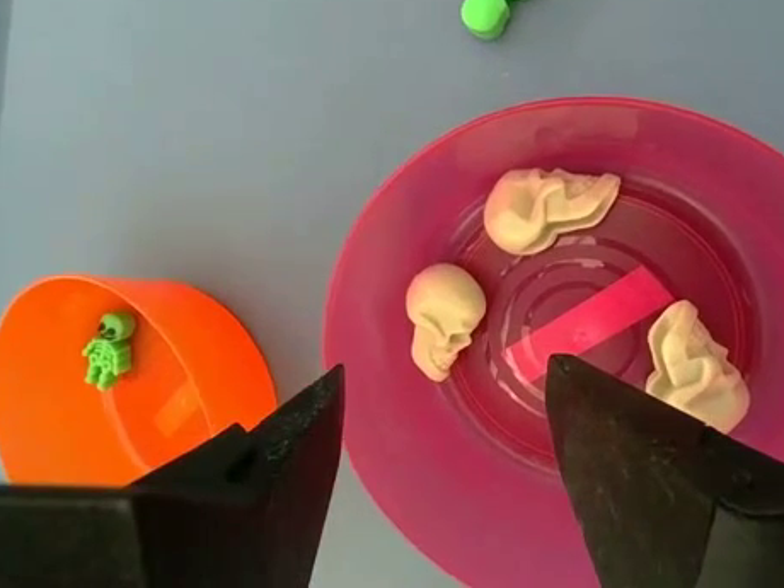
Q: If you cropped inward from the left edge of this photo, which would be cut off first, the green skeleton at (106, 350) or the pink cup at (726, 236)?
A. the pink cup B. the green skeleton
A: B
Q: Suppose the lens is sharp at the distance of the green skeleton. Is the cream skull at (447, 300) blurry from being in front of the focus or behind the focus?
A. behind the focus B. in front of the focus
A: B
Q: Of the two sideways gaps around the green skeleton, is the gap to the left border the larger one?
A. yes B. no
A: B
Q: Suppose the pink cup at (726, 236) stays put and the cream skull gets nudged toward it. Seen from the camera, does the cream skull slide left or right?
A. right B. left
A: A
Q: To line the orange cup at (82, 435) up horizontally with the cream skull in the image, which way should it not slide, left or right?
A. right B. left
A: B
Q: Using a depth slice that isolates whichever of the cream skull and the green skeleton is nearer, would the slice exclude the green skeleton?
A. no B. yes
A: B
